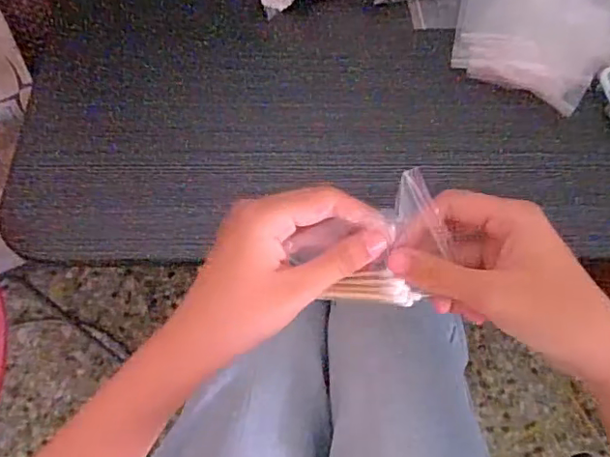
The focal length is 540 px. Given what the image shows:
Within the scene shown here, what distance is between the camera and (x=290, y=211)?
10.71 inches

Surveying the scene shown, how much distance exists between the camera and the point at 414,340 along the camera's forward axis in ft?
1.278

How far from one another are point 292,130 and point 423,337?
27.7 cm

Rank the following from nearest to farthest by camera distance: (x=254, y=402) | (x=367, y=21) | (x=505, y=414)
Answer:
1. (x=254, y=402)
2. (x=367, y=21)
3. (x=505, y=414)

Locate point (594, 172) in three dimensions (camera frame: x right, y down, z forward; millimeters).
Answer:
(240, -46, 446)

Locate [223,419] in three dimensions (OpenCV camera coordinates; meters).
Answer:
(-0.056, 0.135, 0.383)

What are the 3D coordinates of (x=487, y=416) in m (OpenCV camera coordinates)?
(0.280, 0.287, 0.822)

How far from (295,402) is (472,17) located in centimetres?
37.5

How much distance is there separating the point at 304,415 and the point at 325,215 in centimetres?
18.6

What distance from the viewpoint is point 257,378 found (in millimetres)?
389

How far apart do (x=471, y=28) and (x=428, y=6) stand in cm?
5.0

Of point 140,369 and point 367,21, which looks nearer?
point 140,369

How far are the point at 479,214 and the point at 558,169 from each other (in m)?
0.211

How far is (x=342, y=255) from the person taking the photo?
0.915 ft

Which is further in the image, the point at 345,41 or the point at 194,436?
the point at 345,41

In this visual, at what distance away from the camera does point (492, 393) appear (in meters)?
0.833

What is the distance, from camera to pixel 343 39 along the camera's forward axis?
54.6cm

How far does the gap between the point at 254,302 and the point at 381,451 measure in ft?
0.535

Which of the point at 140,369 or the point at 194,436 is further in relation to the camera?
the point at 194,436

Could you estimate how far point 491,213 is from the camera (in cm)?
28.3

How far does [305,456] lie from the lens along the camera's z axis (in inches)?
15.35

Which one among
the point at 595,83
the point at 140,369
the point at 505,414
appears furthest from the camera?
the point at 505,414

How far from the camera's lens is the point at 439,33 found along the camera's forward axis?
499 mm
